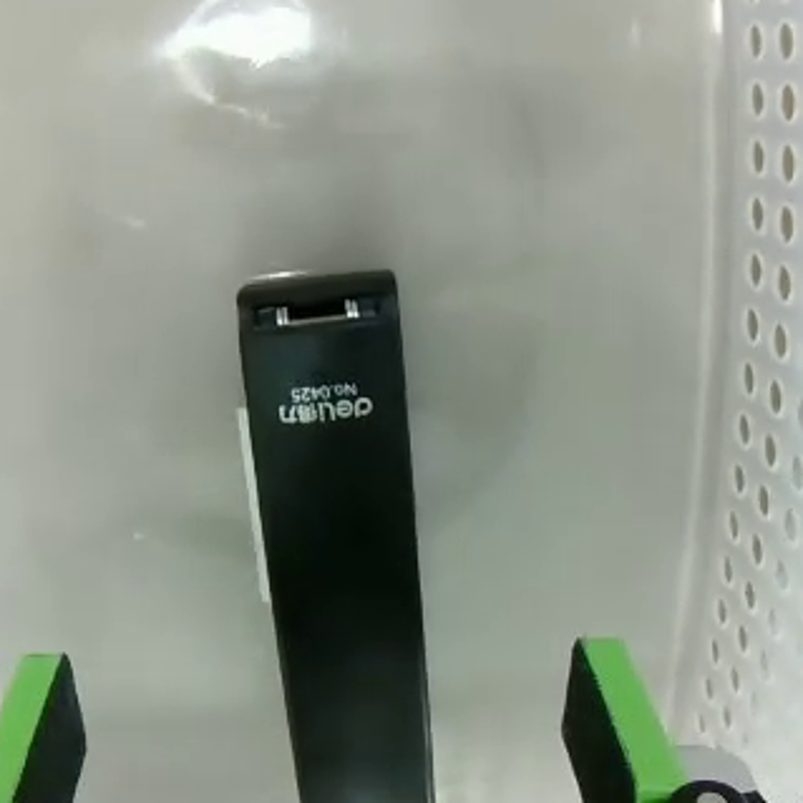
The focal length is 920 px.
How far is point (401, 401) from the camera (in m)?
0.159
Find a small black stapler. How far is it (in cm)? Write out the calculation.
Location: (341, 552)
Opposite edges: (264, 574), (417, 562)
Apparent span = √((417 − 264)² + (574 − 562)²) = 153 px
True span ≈ 2.8 cm
Depth = focal length × true span / apparent span = 920 × 2.8 / 153 = 16.8 cm
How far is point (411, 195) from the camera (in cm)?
18.3
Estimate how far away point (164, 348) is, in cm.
19.4
